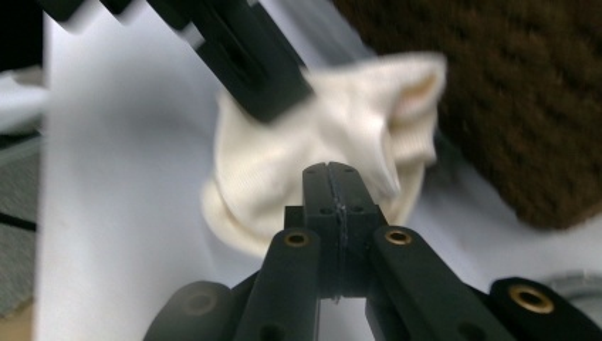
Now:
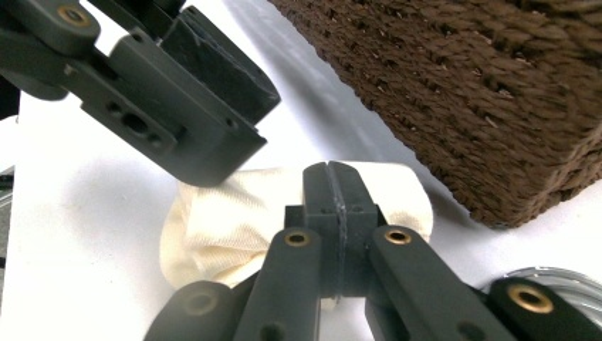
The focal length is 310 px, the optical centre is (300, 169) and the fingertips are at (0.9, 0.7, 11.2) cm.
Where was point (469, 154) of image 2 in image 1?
[530, 153]
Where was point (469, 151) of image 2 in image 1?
[531, 150]
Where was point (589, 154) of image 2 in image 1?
out of view
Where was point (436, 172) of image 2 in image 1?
[486, 169]
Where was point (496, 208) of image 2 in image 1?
[550, 209]
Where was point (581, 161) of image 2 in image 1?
out of view
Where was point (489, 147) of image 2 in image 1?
[557, 148]
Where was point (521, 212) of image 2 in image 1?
[580, 214]
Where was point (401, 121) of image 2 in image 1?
[453, 114]
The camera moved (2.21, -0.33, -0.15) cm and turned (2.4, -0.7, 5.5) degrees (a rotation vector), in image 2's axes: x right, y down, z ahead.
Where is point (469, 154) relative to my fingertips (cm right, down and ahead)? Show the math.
Match in image 1: (530, 153)
Lens distortion: small
Corrected for the turn = (530, 153) rotated by (-2.4, 0.7, -5.5) degrees = (533, 144)
Parallax in x = 533 - 469 = 64 px
Pixels from centre = 533 - 300 = 233 px
Depth = (focal length * move right - pixels from centre * move ahead) / parallax = (310 * 2.21 - 233 * (-0.15)) / 64 = (685.1 - (-34.95)) / 64 = 720.05 / 64 = 11.3 cm
Right of the camera = (x - centre x) * depth / focal length = (469 - 300) * 11.3 / 310 = 6.2 cm
Down from the camera = (y - centre y) * depth / focal length = (154 - 169) * 11.3 / 310 = -0.5 cm
Offset = (right, down, depth) - fingertips = (6.2, -0.5, 11.3) - (0.9, 0.7, 11.2) = (5.3, -1.2, 0.1) cm
Between the fingers? no
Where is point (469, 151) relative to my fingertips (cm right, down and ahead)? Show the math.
Match in image 1: (531, 150)
Lens distortion: small
Corrected for the turn = (531, 150) rotated by (-2.4, 0.7, -5.5) degrees = (534, 141)
Parallax in x = 534 - 469 = 65 px
Pixels from centre = 534 - 300 = 234 px
Depth = (focal length * move right - pixels from centre * move ahead) / parallax = (310 * 2.21 - 234 * (-0.15)) / 65 = (685.1 - (-35.1)) / 65 = 720.2 / 65 = 11.1 cm
Right of the camera = (x - centre x) * depth / focal length = (469 - 300) * 11.1 / 310 = 6.1 cm
Down from the camera = (y - centre y) * depth / focal length = (151 - 169) * 11.1 / 310 = -0.6 cm
Offset = (right, down, depth) - fingertips = (6.1, -0.6, 11.1) - (0.9, 0.7, 11.2) = (5.2, -1.3, -0.1) cm
Between the fingers? no
